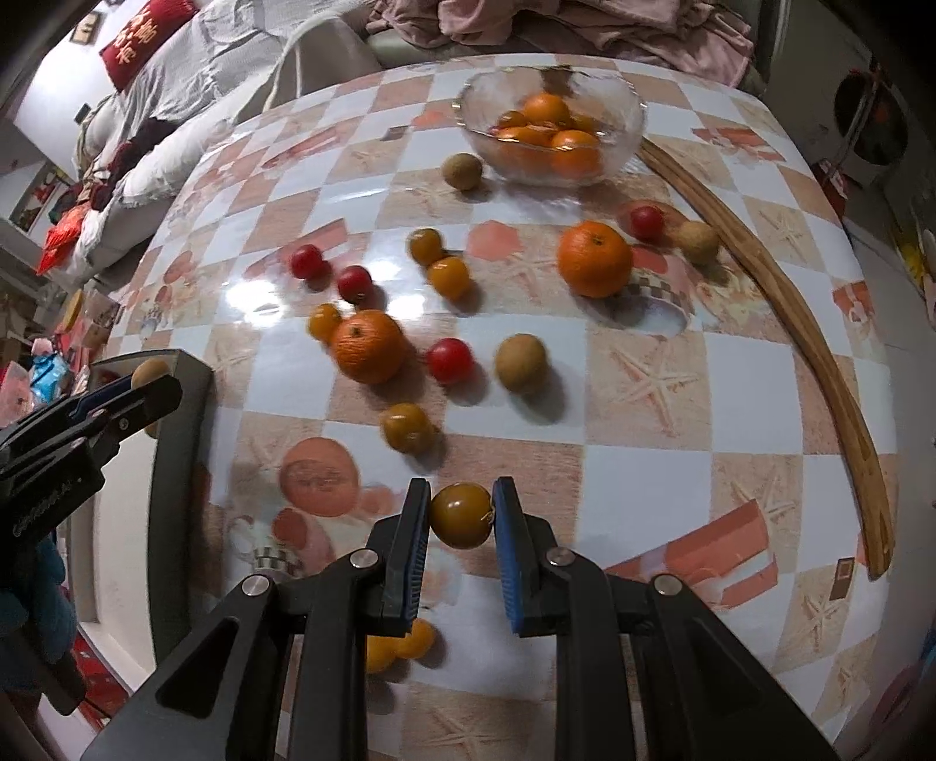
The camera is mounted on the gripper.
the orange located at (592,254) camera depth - 0.15 metres
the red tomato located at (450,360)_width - 0.02 metres
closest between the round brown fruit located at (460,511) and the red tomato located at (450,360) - the round brown fruit
